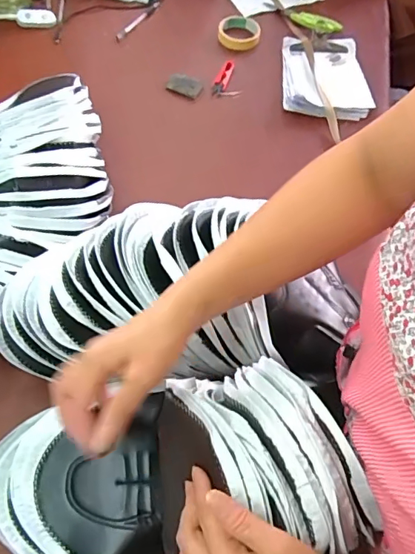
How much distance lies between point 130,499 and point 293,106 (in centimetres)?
73.2

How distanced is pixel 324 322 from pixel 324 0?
0.843 metres

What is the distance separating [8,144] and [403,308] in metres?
0.537

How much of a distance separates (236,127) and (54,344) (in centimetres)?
58.0

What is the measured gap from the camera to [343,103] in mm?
906

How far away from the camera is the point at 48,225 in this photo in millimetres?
595

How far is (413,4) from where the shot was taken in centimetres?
113.1

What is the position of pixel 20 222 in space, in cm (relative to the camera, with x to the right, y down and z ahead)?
(-23.3, -6.6, 58.1)

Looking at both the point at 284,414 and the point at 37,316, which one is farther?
the point at 37,316

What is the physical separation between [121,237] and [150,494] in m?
0.281

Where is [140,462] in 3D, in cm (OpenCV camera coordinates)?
(-6.9, 19.0, 47.5)

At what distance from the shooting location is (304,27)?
101.3 cm

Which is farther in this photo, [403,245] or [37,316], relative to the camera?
[37,316]

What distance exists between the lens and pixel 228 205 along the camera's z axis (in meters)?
0.591

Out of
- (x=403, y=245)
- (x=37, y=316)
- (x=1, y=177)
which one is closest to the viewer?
(x=403, y=245)

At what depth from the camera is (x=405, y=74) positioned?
46.43 inches

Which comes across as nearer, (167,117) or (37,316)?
(37,316)

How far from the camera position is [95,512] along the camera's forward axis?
0.453 meters

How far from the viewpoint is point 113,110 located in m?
0.861

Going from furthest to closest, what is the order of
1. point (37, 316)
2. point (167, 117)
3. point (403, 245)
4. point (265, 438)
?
point (167, 117) > point (37, 316) > point (265, 438) > point (403, 245)

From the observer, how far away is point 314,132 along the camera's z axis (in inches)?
35.82

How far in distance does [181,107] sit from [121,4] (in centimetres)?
31.7

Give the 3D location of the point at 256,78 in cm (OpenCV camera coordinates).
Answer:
(9.2, -37.9, 94.9)
